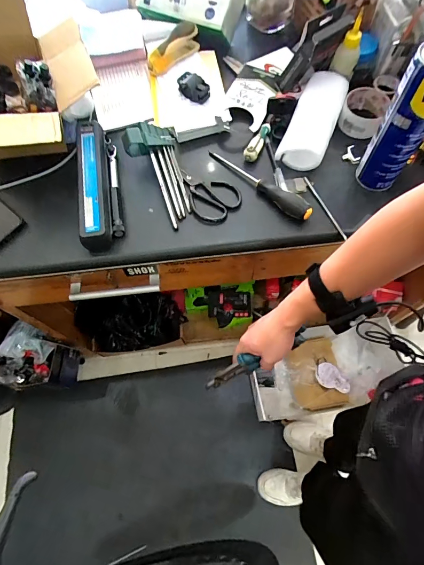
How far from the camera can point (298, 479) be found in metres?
1.087

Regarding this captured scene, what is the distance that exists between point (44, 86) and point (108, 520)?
127.2 cm

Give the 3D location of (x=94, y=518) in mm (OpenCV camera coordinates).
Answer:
(-394, 793, 1151)

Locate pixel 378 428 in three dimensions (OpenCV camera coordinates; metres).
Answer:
(0.202, 0.178, 0.416)

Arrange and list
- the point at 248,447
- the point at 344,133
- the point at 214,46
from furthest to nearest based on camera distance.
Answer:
the point at 248,447 > the point at 214,46 > the point at 344,133

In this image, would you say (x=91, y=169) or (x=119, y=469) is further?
(x=119, y=469)

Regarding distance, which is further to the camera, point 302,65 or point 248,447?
point 248,447

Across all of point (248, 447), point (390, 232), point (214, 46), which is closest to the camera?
point (390, 232)

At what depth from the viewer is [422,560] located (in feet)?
1.061

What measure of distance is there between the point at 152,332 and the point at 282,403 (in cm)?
54.4

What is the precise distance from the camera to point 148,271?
680 millimetres

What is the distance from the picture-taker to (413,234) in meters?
0.371

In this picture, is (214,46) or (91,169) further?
(214,46)

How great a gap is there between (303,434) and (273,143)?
0.994 metres

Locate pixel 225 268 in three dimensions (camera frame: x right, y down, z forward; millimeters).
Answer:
(28, -28, 714)

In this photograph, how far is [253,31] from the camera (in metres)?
0.752

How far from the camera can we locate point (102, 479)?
1.202 metres

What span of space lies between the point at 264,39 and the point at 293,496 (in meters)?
1.269

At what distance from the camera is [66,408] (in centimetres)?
124.9

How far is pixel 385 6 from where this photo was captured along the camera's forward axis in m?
0.625

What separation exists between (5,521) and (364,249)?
0.410 metres

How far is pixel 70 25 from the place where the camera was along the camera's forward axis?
644 mm

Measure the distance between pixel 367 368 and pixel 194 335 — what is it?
2.162 ft
